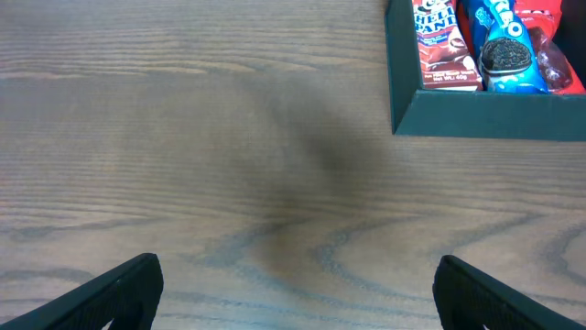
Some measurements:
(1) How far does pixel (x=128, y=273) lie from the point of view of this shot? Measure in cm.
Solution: Maybe 8.0 cm.
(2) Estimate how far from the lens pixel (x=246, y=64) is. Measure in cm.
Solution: Roughly 36.6 cm from the viewpoint.
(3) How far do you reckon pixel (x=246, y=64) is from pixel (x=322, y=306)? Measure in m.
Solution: Around 0.283 m, point to point.
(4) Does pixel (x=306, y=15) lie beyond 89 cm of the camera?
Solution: Nope
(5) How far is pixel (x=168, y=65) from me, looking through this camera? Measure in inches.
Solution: Roughly 14.6 in from the viewpoint.
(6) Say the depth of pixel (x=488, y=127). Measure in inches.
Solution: Around 11.8 in.
